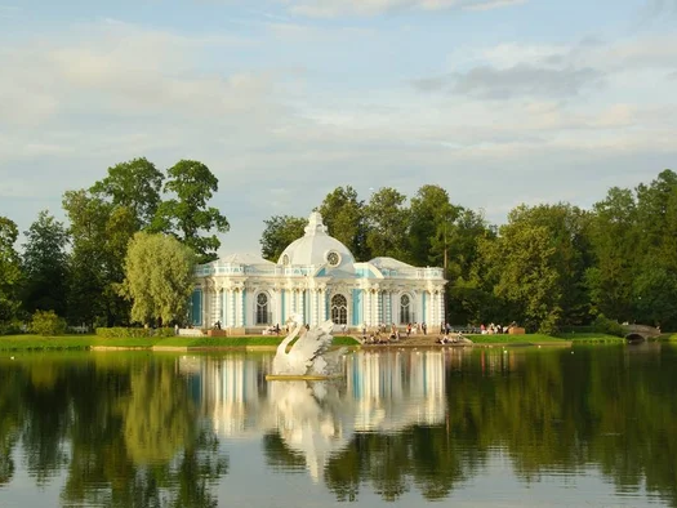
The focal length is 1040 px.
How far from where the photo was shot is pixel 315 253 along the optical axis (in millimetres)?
77233

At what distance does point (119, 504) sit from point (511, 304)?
62558 millimetres

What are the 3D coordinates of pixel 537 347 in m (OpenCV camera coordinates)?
(12.73, 5.99, 67.14)

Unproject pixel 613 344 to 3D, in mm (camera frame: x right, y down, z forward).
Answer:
(19328, 6399, 73807)

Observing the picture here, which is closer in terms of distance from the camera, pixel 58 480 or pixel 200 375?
pixel 58 480

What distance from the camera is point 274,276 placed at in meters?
75.0

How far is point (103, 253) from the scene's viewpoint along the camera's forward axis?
74686 mm

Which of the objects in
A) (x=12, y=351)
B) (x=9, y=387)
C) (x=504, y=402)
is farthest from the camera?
(x=12, y=351)

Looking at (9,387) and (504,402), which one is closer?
(504,402)

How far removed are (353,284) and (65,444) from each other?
5518 centimetres

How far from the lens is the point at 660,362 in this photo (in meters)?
48.0

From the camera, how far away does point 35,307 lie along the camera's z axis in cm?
7629

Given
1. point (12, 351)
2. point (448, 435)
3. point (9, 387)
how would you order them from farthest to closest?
point (12, 351) → point (9, 387) → point (448, 435)

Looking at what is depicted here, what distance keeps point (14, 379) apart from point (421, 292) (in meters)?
43.2

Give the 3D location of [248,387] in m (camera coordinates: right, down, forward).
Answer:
(-2.97, 4.40, 34.36)

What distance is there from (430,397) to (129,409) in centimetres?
856

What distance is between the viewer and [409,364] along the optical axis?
156ft

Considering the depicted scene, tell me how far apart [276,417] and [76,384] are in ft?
41.4

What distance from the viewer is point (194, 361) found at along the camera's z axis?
50.7 m

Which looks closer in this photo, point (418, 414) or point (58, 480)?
point (58, 480)

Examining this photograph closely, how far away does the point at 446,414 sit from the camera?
25.8 meters

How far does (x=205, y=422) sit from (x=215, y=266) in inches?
1948

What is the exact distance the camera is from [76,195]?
7609 cm
